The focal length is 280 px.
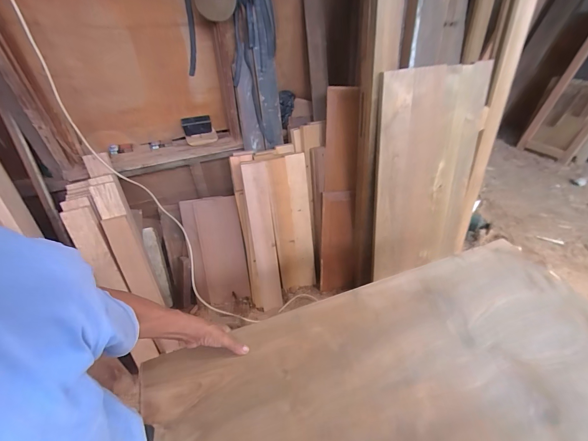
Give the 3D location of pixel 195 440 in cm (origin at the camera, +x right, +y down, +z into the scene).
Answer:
(-18.2, 40.8, 52.1)

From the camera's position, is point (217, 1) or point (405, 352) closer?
point (405, 352)

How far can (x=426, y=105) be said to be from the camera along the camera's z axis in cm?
114.2

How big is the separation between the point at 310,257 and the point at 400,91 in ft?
3.024

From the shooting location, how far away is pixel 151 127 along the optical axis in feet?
4.448

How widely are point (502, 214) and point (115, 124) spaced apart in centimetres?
257.6

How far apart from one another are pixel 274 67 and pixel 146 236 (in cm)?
106.8

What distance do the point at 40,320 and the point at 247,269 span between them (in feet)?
4.365

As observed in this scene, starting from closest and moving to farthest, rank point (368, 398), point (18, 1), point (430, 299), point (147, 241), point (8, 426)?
1. point (8, 426)
2. point (368, 398)
3. point (430, 299)
4. point (18, 1)
5. point (147, 241)

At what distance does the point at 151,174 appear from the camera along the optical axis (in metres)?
1.515

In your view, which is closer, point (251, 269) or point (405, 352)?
point (405, 352)

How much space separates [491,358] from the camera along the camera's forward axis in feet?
2.118

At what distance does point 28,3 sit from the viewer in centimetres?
96.6

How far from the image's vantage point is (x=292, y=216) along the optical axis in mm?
1440

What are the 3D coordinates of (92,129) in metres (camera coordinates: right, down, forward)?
(-0.920, -0.415, 1.286)

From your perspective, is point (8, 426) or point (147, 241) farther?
point (147, 241)

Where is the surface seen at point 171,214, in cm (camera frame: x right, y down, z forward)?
(-66.5, -3.3, 152.4)

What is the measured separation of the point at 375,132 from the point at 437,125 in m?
0.287

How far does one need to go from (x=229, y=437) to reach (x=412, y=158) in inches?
46.06

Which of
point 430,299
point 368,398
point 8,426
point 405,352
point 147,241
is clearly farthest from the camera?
point 147,241

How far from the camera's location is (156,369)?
60.6 centimetres

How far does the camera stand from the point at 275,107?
4.473 feet

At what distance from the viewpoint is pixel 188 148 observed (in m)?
1.373
